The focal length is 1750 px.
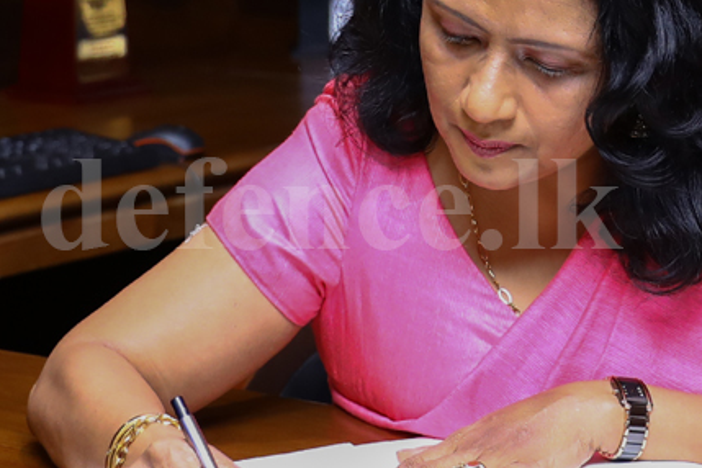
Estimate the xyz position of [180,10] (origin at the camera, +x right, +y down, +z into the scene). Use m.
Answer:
(-0.38, -0.50, 3.90)

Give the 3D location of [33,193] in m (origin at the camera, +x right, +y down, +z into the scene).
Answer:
(-0.40, -0.05, 2.20)

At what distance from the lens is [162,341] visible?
134cm

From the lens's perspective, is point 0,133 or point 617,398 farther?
point 0,133

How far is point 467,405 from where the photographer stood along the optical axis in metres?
1.35

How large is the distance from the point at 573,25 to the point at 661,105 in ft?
0.34

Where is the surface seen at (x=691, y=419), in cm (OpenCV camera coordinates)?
(24, 13, 125)

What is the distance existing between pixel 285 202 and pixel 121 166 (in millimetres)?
914

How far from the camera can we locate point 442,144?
148 cm

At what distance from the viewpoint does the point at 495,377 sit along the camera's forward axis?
1356mm

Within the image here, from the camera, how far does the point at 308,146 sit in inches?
58.2

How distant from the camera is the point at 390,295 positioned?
4.66 ft

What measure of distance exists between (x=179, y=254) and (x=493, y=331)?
0.85 ft

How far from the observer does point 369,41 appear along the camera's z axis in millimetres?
1473

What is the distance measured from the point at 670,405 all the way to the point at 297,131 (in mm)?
430

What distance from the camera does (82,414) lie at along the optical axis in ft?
3.97

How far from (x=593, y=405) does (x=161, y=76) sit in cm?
181

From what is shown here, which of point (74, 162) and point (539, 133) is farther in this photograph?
point (74, 162)

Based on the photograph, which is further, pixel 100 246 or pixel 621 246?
pixel 100 246

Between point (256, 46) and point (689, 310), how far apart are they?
2534 mm

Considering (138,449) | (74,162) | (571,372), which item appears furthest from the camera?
(74,162)

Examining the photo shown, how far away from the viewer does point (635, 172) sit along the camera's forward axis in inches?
52.7

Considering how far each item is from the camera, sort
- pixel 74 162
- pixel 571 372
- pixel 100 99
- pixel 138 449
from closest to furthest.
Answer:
1. pixel 138 449
2. pixel 571 372
3. pixel 74 162
4. pixel 100 99
